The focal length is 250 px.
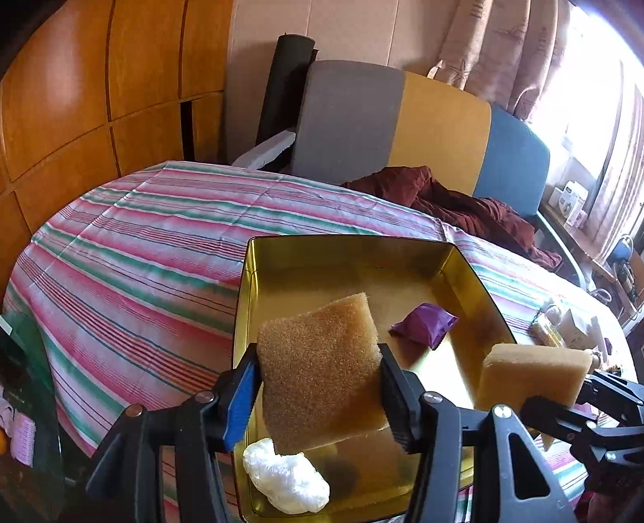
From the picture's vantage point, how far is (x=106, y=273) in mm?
268

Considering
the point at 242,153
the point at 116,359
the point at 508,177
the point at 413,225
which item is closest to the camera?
the point at 116,359

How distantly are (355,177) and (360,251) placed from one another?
0.728 m

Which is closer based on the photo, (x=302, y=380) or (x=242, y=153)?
(x=302, y=380)

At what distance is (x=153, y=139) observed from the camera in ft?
2.347

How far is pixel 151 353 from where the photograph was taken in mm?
201

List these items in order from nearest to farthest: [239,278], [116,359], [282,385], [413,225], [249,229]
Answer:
[282,385] → [116,359] → [239,278] → [249,229] → [413,225]

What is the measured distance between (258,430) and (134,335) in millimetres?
172

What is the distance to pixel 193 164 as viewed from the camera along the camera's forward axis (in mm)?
560

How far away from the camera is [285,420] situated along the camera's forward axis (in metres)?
0.086

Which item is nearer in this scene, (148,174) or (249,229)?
(249,229)

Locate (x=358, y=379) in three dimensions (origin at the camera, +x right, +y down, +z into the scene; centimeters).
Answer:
(1.5, 4.8, 9.3)

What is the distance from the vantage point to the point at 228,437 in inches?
2.33

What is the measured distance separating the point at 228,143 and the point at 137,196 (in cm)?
98.8

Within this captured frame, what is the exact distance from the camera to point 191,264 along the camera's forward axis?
11.93 inches

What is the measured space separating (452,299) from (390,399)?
0.272 metres

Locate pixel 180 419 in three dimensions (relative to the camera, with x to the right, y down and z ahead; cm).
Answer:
(-4.5, 4.8, 5.7)

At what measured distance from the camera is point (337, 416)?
88 mm

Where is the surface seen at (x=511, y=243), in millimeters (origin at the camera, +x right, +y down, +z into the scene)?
(484, -57, 504)

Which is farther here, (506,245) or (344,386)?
(506,245)

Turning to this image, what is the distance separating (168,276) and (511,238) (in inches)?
28.55

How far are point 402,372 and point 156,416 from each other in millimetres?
95

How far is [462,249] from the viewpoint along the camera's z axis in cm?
42.3
